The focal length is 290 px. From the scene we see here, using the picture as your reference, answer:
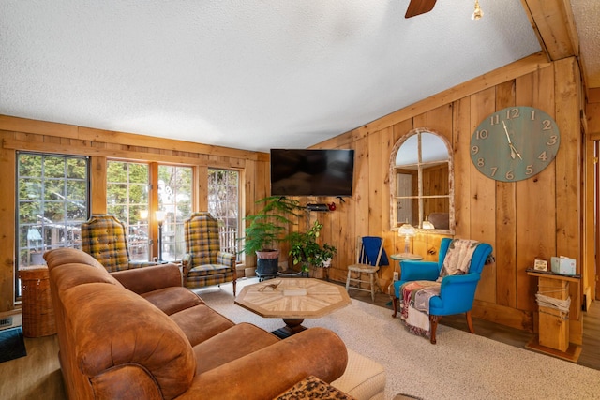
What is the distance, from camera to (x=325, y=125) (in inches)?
176

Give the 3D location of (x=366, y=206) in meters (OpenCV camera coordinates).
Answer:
(1.04, 0.10, 4.55)

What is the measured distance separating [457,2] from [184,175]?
4124mm

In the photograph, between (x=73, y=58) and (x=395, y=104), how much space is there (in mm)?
3492

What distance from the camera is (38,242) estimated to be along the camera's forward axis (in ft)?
11.4

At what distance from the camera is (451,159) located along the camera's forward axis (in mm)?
3611

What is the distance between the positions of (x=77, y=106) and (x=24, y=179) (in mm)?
1200

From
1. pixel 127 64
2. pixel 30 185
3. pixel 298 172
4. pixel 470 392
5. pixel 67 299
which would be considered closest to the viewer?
pixel 67 299

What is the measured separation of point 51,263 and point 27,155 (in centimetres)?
249

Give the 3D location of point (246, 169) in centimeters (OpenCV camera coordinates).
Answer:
(-100, -57, 535)

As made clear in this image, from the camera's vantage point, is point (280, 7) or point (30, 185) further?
point (30, 185)

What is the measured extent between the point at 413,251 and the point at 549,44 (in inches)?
102

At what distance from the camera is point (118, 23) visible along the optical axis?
1.98 metres

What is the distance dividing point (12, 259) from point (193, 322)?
2735mm

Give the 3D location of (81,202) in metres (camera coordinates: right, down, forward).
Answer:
(-2.83, 0.04, 3.75)

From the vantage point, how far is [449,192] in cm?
362

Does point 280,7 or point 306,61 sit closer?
point 280,7

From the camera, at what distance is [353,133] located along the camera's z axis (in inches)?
187

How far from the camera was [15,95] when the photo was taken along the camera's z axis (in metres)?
2.75

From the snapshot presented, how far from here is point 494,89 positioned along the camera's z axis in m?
3.26

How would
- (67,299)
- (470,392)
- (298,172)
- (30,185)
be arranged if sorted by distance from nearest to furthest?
(67,299), (470,392), (30,185), (298,172)

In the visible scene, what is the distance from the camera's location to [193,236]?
431 cm

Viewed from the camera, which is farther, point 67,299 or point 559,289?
point 559,289
